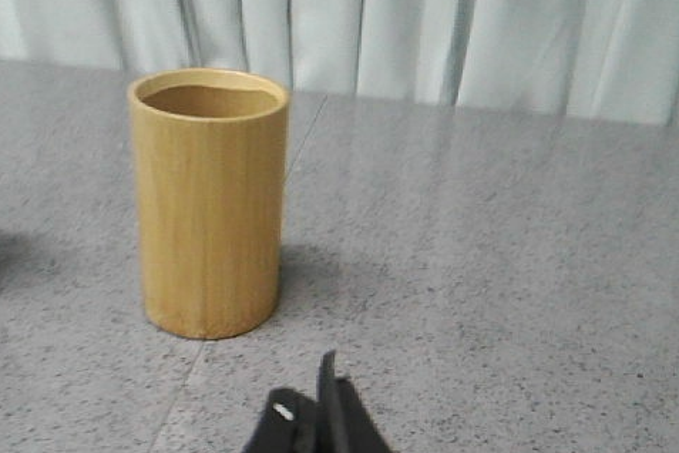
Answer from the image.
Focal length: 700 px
Input: I'd like to know the width of the cup at (208, 127). Roughly is fine.
Output: 76 mm
Input: Give an estimate of the overall length of the cup at (208, 127). Roughly is fine.
Output: 151 mm
Input: How far does the camera sit from the cup at (208, 127)? Roughly is fine.
Output: 329 mm
